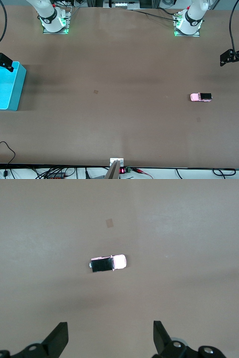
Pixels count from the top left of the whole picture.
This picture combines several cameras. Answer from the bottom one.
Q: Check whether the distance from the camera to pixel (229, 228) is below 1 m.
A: Yes.
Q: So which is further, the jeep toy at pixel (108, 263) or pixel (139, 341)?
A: I think pixel (139, 341).
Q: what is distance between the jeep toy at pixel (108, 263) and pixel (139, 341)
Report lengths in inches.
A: Just about 13.8 in.
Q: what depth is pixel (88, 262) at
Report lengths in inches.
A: Depth: 21.7 in.
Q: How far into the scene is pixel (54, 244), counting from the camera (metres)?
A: Somewhere near 0.541 m.
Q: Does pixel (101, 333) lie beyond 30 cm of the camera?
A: Yes.
